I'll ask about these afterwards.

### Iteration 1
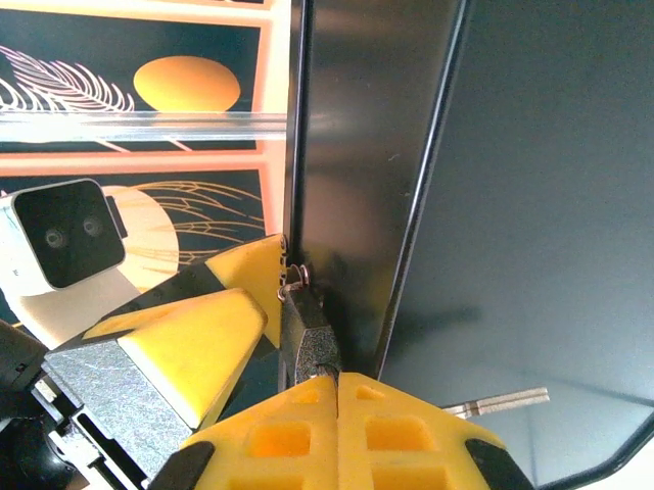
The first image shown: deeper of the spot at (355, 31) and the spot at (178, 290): The spot at (178, 290)

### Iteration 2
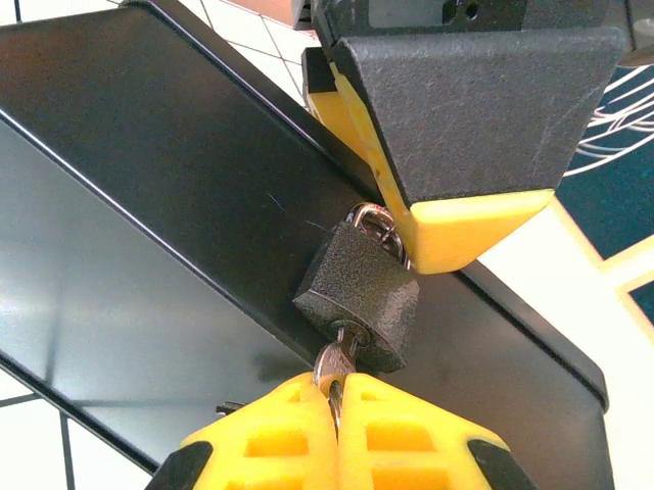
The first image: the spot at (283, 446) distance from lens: 2.9 inches
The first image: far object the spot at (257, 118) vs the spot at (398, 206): The spot at (257, 118)
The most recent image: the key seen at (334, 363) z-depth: 3.5 inches
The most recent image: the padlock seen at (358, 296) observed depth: 3.9 inches
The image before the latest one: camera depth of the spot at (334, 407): 2.9 inches
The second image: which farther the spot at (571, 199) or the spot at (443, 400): The spot at (571, 199)
